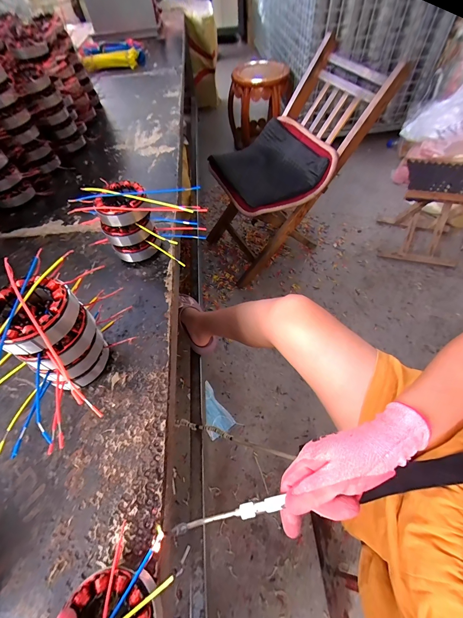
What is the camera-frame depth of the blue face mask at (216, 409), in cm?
91.1
